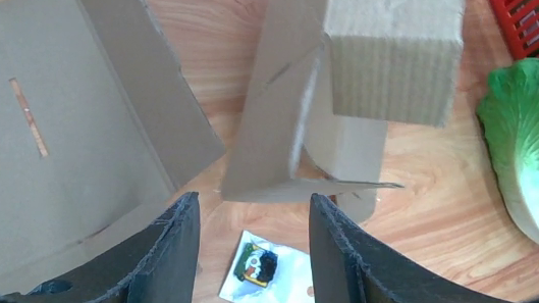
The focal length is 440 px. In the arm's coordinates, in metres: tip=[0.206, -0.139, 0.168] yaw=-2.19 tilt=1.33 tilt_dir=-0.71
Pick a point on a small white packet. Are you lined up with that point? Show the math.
Small white packet: at (272, 273)
Going straight down, the gripper lands at: (165, 272)
Error right in the picture ≈ 0.073 m
Error up in the picture ≈ 0.002 m
Picture right, in the arm's axes = (cos(yaw), sin(yaw)) = (cos(-2.19), sin(-2.19)) = (-0.580, -0.814)
Picture up, in the arm's axes = (-sin(yaw), cos(yaw)) = (0.814, -0.580)
Move = error right × picture right + error up × picture up = 0.073 × (-0.580, -0.814) + 0.002 × (0.814, -0.580) = (-0.041, -0.061) m
New position = tip + move = (0.206, -0.139) + (-0.041, -0.061) = (0.165, -0.200) m
Distance to move = √((-0.041)² + (-0.061)²) = 0.073 m
Lined up (within 0.02 m)? 0.073 ≥ 0.02, so no
